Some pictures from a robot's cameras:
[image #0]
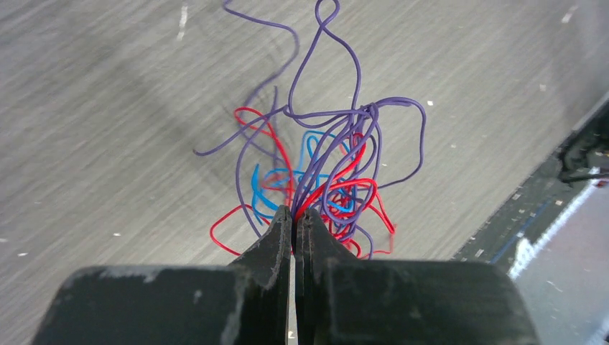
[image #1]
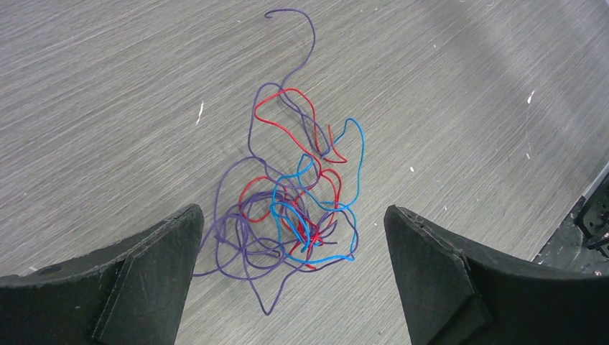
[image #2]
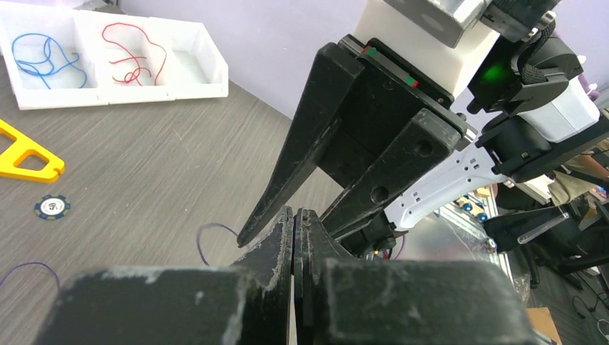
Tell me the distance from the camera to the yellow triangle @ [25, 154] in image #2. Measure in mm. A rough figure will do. 457mm
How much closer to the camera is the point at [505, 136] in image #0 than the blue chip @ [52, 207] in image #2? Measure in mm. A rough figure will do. 65mm
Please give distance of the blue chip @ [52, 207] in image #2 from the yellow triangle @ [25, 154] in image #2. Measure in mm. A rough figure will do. 93mm
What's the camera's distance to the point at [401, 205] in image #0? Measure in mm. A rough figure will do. 334mm
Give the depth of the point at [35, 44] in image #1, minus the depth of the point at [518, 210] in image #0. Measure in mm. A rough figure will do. -150mm
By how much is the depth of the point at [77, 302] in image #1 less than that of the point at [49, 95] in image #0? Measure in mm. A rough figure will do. 131mm
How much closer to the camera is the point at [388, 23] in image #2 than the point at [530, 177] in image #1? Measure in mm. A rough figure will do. 268mm
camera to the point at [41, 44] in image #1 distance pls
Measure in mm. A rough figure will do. 276mm
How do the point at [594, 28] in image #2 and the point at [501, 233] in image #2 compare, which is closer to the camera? the point at [594, 28] in image #2
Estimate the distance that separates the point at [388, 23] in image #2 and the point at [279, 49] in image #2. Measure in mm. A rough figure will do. 653mm
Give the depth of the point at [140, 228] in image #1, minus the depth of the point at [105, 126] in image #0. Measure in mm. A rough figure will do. 63mm
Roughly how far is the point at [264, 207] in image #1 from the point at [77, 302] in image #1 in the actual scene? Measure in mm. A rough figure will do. 244mm
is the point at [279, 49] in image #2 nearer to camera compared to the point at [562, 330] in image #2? yes
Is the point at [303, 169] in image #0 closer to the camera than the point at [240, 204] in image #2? yes
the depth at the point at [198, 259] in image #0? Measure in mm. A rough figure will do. 257mm
